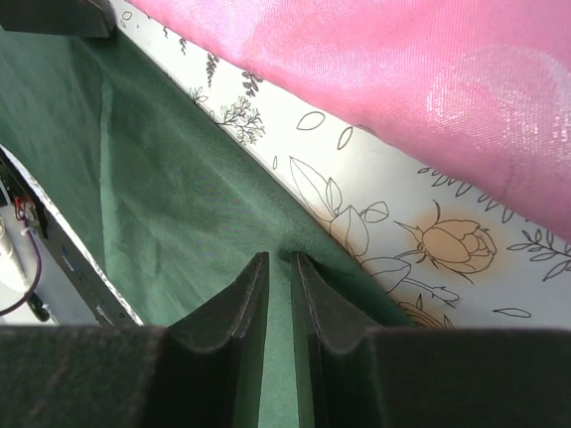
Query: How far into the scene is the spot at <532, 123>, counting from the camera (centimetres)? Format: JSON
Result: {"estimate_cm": 6.9}
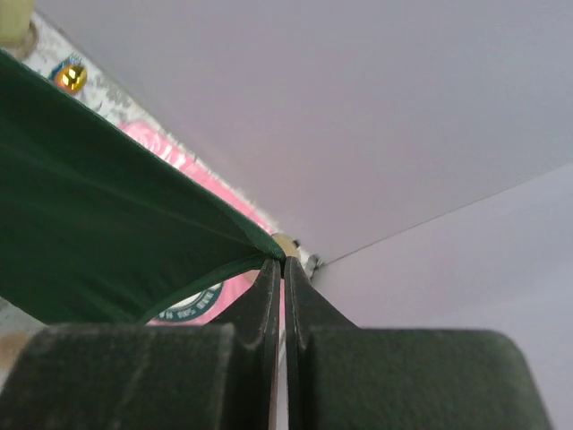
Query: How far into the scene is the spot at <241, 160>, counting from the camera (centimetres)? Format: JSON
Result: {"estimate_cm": 76.2}
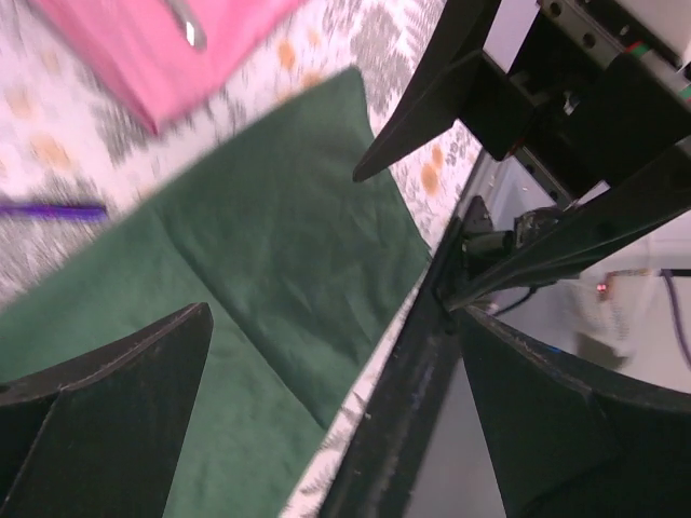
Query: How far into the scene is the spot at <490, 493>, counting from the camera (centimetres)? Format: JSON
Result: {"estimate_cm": 59.6}
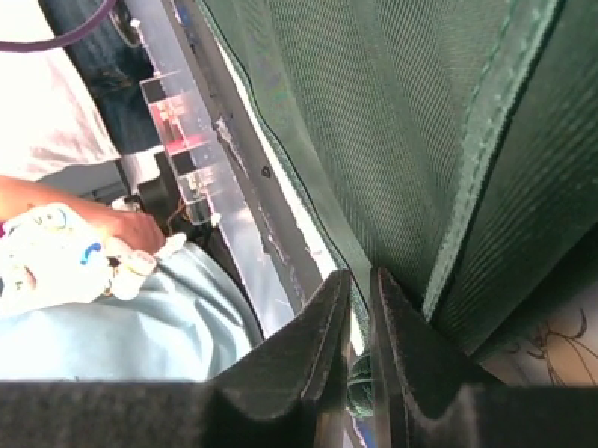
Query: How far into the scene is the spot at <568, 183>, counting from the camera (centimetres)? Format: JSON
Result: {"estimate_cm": 6.5}
